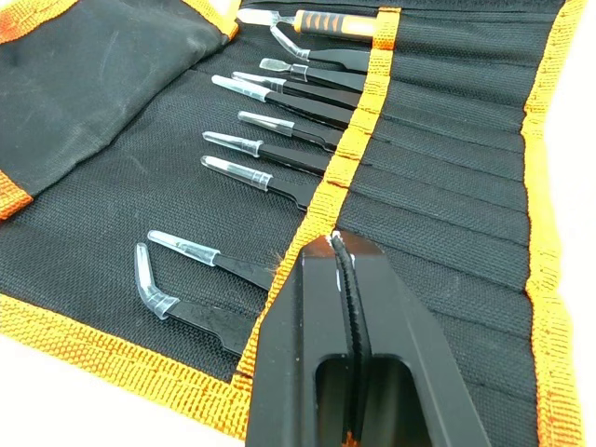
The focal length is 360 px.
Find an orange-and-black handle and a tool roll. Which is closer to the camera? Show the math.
Orange-and-black handle: pixel (328, 23), depth ≈ 16.5 cm
Tool roll: pixel (435, 176), depth ≈ 12.4 cm
Depths: 12.4 < 16.5
Answer: tool roll
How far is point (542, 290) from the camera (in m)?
0.099
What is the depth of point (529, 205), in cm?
11.7
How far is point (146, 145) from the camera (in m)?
0.135
